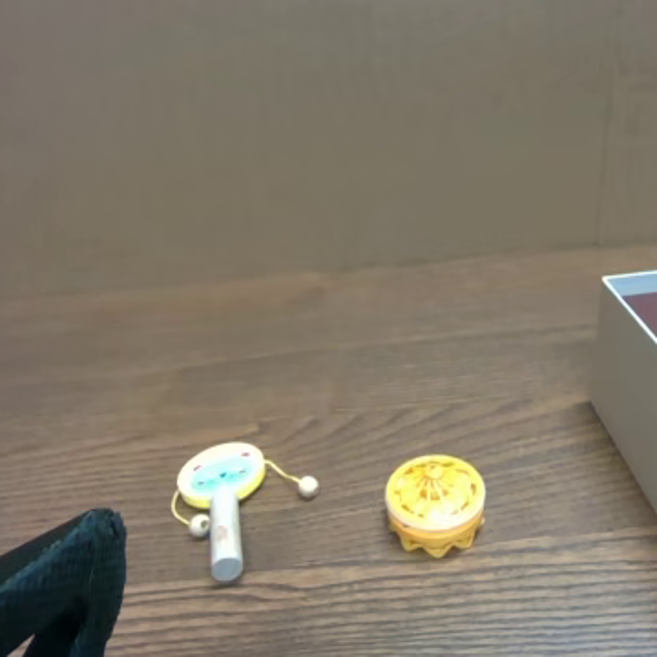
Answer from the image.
- Would a 3 centimetres slot accommodate the round yellow toy at <435, 493> widthwise?
[A] Yes [B] No
- B
- What's the distance from my viewpoint to the round yellow toy at <435, 493>?
[A] 30.5 centimetres [B] 111.0 centimetres [C] 58.2 centimetres [D] 16.0 centimetres
- A
